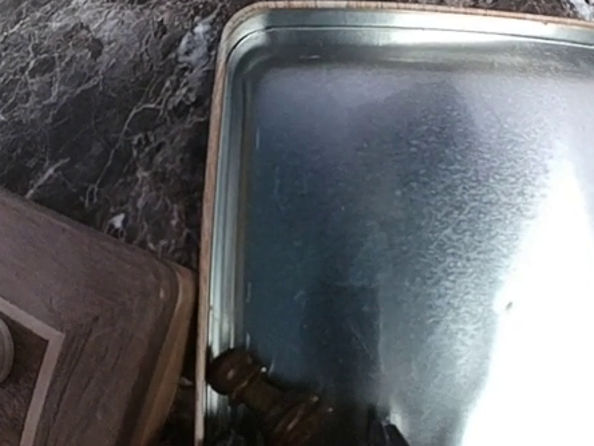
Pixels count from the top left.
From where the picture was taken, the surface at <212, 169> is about 10 cm away.
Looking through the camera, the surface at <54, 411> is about 8 cm away.
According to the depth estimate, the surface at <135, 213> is 12 cm from the camera.
